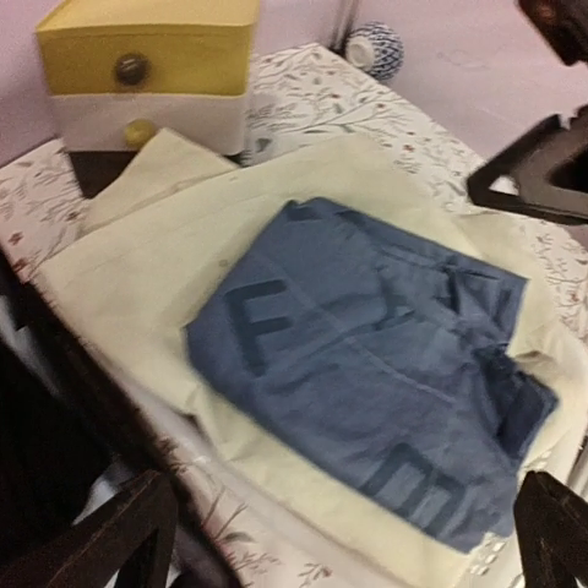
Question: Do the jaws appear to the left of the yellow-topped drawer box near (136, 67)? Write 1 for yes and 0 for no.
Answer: 0

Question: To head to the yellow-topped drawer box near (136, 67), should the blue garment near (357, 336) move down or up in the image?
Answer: Up.

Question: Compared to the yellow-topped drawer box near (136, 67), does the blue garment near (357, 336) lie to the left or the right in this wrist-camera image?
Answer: Right.

